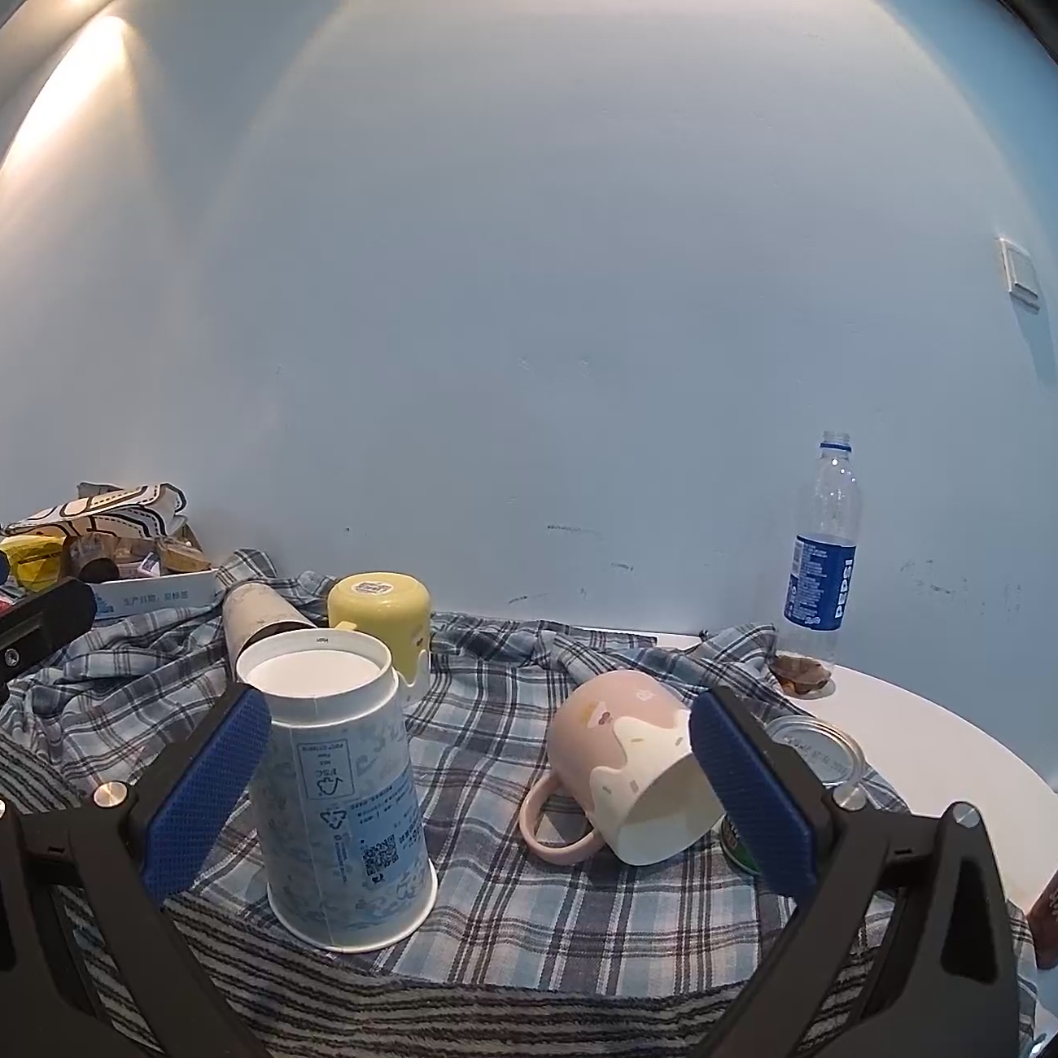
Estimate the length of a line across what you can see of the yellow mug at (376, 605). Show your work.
Real size ≈ 9.0 cm
Edges: (347, 577), (428, 656)
Size in the image = sqrt((428 - 347)^2 + (656 - 577)^2) = 113 px
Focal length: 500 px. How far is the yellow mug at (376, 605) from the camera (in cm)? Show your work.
Distance from the camera = focal length * real size / size in the image = 500 * 9.0 / 113 = 39.8 cm
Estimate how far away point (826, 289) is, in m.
0.40
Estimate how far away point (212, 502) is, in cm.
62.8
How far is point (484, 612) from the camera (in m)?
0.57
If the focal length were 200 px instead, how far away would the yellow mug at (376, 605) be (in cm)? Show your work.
Distance from the camera = focal length * real size / size in the image = 200 * 9.0 / 113 = 15.9 cm
